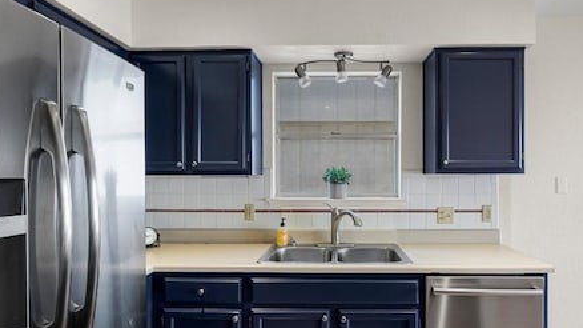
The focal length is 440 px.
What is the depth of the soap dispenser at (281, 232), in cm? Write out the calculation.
Endpoints: (283, 217), (281, 247)
Real size: about 19.0 cm
Size in pixels = sqrt((283 - 281)^2 + (247 - 217)^2) = 30 px
Distance = focal length * real size / size in pixels = 440 * 19.0 / 30 = 278.7 cm
